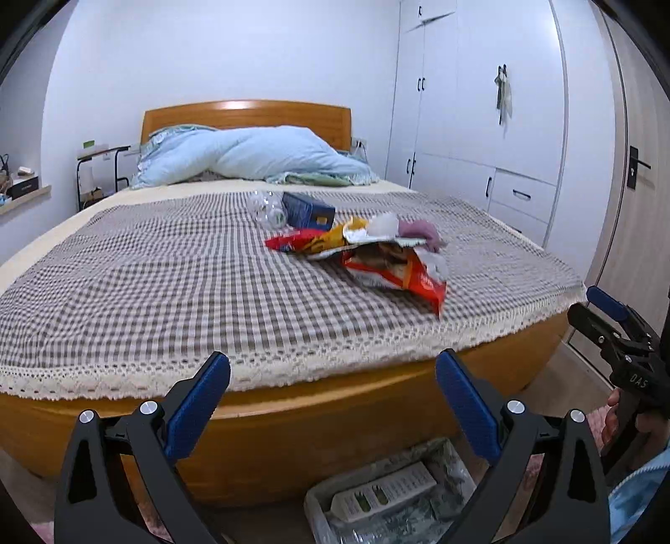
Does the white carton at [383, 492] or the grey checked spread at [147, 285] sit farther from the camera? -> The white carton.
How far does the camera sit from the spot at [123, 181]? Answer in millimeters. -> ~1284 mm.
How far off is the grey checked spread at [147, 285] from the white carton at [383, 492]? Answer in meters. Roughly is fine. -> ~0.53 m.
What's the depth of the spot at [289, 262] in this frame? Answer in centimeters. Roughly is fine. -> ~37 cm.
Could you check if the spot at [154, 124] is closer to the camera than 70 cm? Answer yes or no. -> No.
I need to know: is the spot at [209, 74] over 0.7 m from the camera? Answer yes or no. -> Yes.
